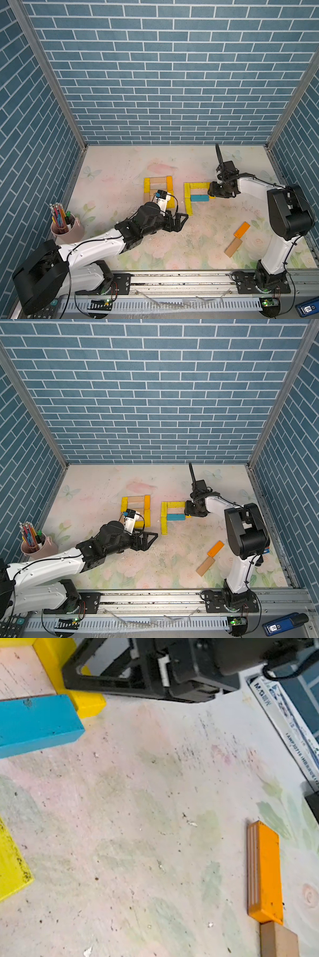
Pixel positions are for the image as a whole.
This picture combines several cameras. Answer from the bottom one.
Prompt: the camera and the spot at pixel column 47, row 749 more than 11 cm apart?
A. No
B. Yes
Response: B

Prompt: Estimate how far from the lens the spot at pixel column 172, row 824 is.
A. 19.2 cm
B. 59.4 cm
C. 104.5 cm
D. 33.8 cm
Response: D

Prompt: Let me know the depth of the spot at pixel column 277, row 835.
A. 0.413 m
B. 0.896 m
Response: A

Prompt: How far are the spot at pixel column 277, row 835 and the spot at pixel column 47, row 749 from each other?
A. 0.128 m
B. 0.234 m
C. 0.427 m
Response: B

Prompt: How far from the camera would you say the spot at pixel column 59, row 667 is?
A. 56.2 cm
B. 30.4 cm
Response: B

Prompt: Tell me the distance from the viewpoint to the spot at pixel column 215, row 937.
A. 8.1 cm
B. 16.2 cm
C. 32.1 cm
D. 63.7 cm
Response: C

